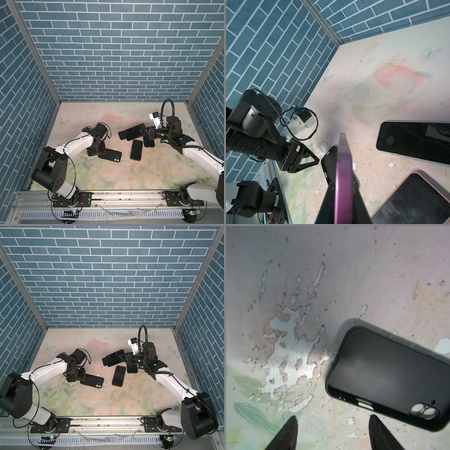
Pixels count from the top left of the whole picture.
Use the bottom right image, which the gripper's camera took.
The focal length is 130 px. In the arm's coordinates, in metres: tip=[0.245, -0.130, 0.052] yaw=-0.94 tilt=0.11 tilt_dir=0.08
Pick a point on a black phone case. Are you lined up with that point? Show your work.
Black phone case: pixel (400, 379)
Going straight down, the gripper lands at: (329, 383)
Gap right in the picture ~ 0.078 m
Gap up in the picture ~ 0.002 m
Picture right, in the arm's axes = (cos(yaw), sin(yaw)) = (cos(-0.94), sin(-0.94)) = (0.590, -0.808)
Picture up, in the arm's axes = (-sin(yaw), cos(yaw)) = (0.808, 0.590)
Move = gap right * picture right + gap up * picture up = 0.078 * (0.590, -0.808) + 0.002 * (0.808, 0.590) = (0.048, -0.062) m
Goal = tip + move = (0.245, -0.130) + (0.048, -0.062) = (0.293, -0.192) m
Length of the move = sqrt(0.048**2 + (-0.062)**2) = 0.078 m
Lined up (within 0.02 m)? 0.078 >= 0.02, so no
